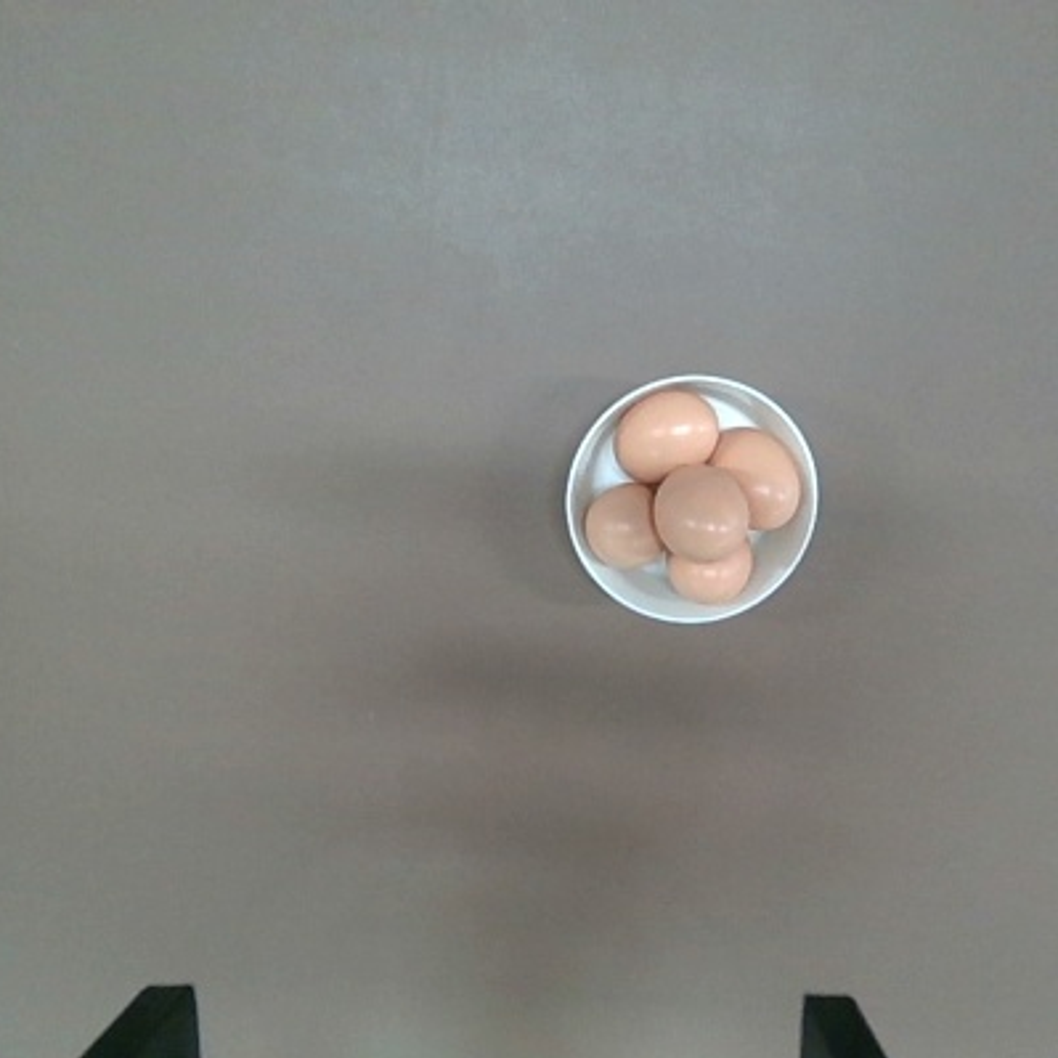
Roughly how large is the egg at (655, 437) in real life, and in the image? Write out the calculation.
Actual size: about 5.1 cm
Opposite edges: (615, 455), (715, 411)
Size in the image = sqrt((715 - 615)^2 + (455 - 411)^2) = 109 px
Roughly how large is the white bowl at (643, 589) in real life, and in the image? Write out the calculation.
Actual size: about 12.0 cm
Opposite edges: (566, 498), (815, 498)
Size in the image = 815 - 566 = 249 px
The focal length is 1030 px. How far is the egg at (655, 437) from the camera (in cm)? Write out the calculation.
Depth = focal length * actual size / size in the image = 1030 * 5.1 / 109 = 48.2 cm
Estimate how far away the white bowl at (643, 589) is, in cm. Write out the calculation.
Depth = focal length * actual size / size in the image = 1030 * 12.0 / 249 = 49.6 cm
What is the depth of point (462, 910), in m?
0.620
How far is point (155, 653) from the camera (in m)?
0.568
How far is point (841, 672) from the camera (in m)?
0.565
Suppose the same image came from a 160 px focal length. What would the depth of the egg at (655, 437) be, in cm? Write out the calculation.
Depth = focal length * actual size / size in the image = 160 * 5.1 / 109 = 7.5 cm
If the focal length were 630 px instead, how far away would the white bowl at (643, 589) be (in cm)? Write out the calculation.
Depth = focal length * actual size / size in the image = 630 * 12.0 / 249 = 30.4 cm
